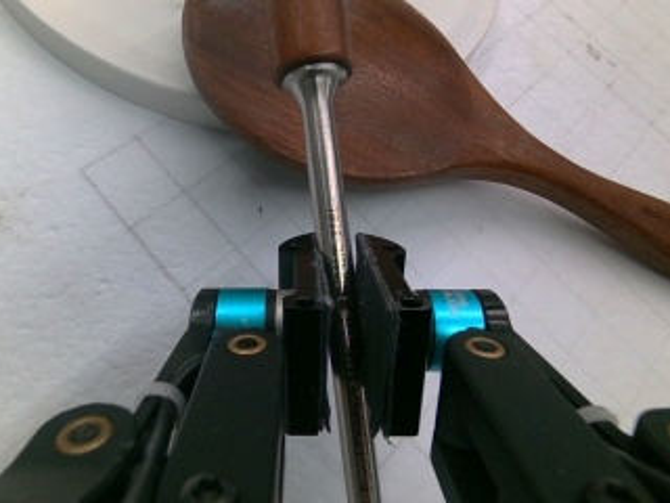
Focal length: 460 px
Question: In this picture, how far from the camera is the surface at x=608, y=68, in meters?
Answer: approximately 0.217 m

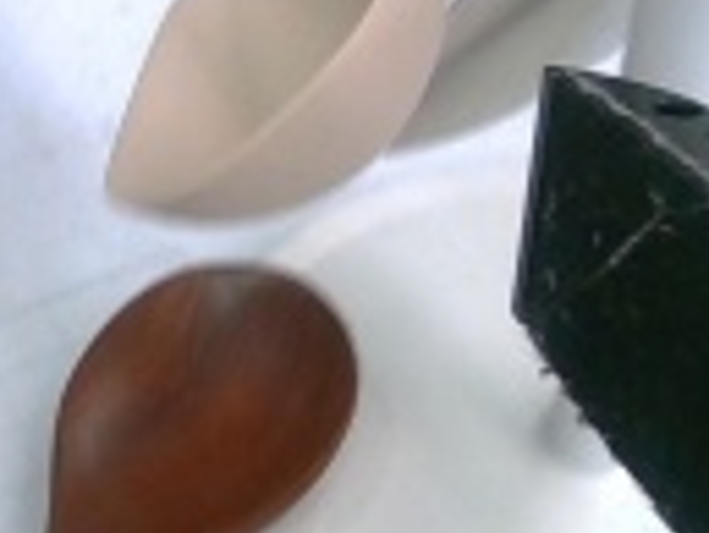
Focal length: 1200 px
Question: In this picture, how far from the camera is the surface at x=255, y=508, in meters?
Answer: approximately 0.298 m

